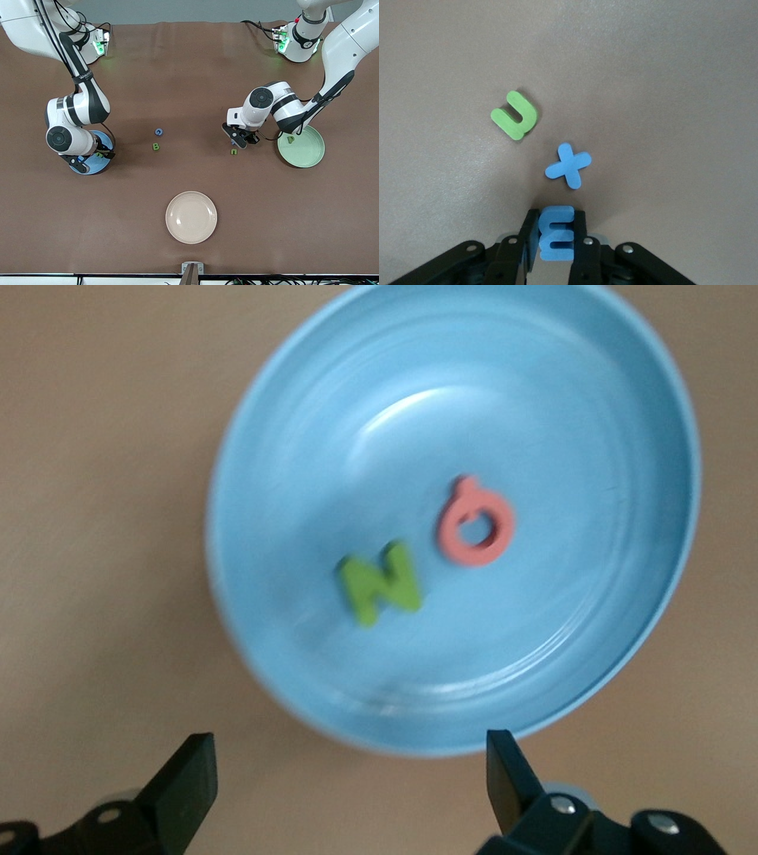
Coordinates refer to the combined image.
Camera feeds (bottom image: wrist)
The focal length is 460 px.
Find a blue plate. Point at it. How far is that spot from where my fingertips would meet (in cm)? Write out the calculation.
Where the fingertips would meet: at (351, 738), depth ~ 16.4 cm
Blue plate: at (297, 464), depth ~ 17.8 cm
Forward = object depth - fingertip depth = 17.8 - 16.4 = 1.4 cm
Right of the fingertips ~ -2.2 cm
Down from the fingertips ~ -10.1 cm
Distance = sqrt(forward**2 + right**2 + down**2) = sqrt(1.4**2 + (-2.2)**2 + (-10.1)**2) = 10.4 cm
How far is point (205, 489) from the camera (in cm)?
18.1
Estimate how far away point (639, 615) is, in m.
0.21
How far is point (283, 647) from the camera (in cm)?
19.1
